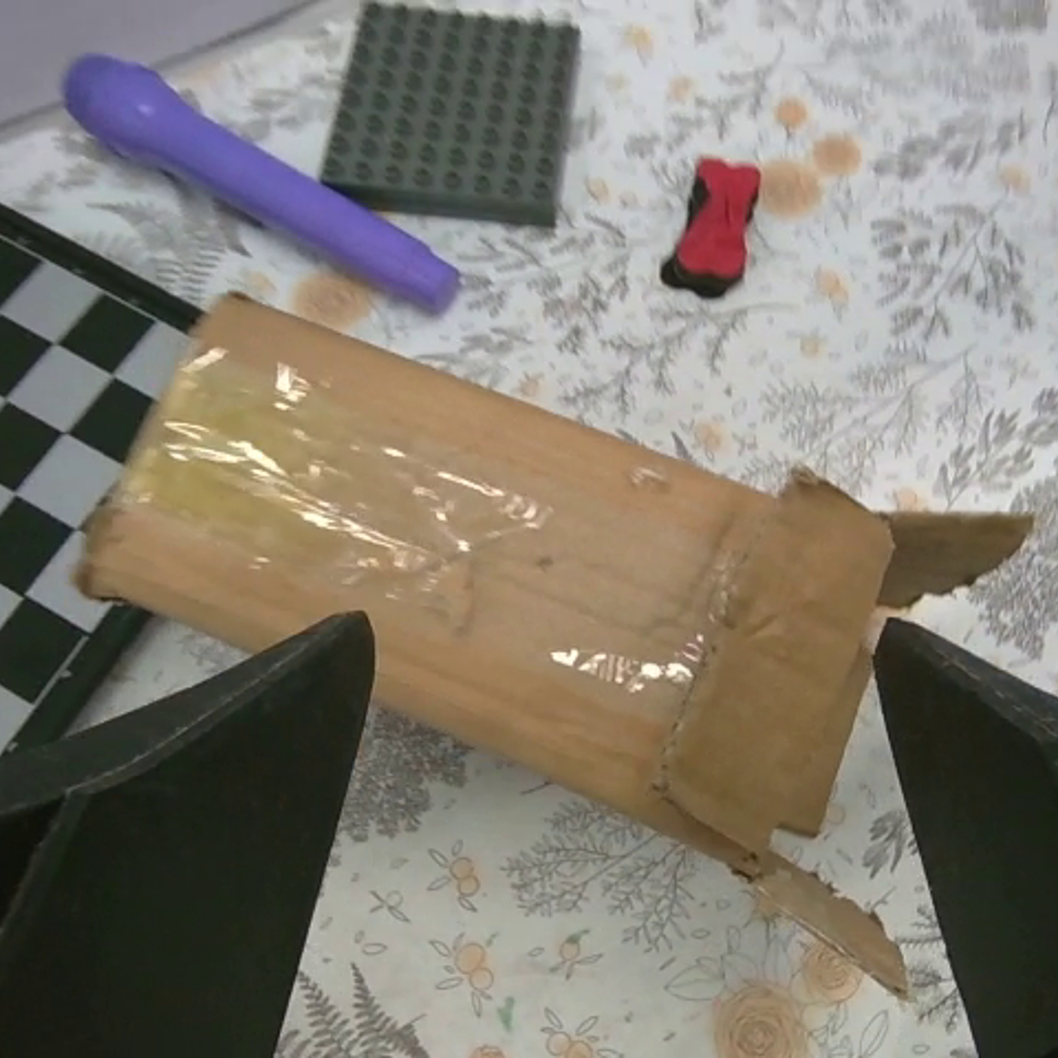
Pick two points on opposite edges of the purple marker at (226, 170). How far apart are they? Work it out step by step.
Real size ≈ 23.0 cm
Edge pixels: (68, 70), (442, 308)
Apparent size = √((442 - 68)² + (308 - 70)²) = 443 px
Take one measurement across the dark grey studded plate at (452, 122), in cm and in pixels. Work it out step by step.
Real size ≈ 12.5 cm
Edge pixels: (340, 99), (568, 130)
Apparent size = √((568 - 340)² + (130 - 99)²) = 230 px
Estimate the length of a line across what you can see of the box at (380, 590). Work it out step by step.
Real size ≈ 22.0 cm
Edge pixels: (100, 511), (851, 723)
Apparent size = √((851 - 100)² + (723 - 511)²) = 780 px
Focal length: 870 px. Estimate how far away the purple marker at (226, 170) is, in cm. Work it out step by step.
Depth = focal length · real size / apparent size = 870 · 23.0 / 443 = 45.2 cm
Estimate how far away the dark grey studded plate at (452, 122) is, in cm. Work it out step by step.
Depth = focal length · real size / apparent size = 870 · 12.5 / 230 = 47.3 cm
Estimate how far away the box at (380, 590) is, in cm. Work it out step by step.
Depth = focal length · real size / apparent size = 870 · 22.0 / 780 = 24.5 cm
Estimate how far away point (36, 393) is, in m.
0.414
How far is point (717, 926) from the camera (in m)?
0.377
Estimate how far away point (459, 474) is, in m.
0.255
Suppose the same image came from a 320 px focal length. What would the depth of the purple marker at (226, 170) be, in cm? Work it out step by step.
Depth = focal length · real size / apparent size = 320 · 23.0 / 443 = 16.6 cm
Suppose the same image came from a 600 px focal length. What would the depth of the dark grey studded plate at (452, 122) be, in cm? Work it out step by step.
Depth = focal length · real size / apparent size = 600 · 12.5 / 230 = 32.6 cm
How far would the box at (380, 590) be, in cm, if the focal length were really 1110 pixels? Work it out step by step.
Depth = focal length · real size / apparent size = 1110 · 22.0 / 780 = 31.3 cm
